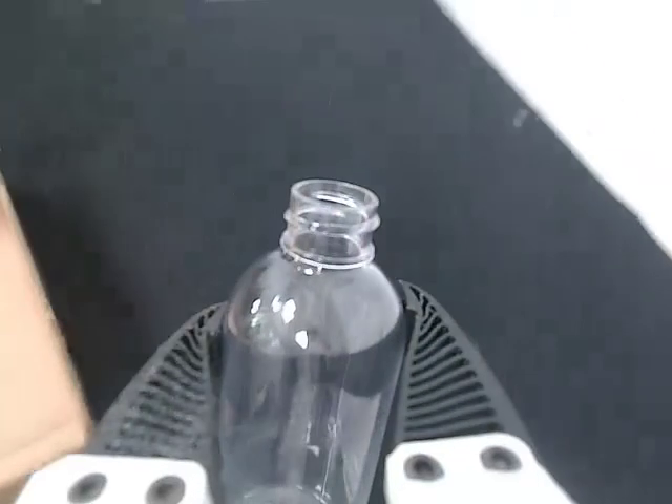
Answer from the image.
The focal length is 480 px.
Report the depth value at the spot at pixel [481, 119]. 35.2 cm
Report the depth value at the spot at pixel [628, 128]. 35.4 cm
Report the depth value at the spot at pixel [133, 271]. 22.5 cm
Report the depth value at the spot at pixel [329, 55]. 35.0 cm
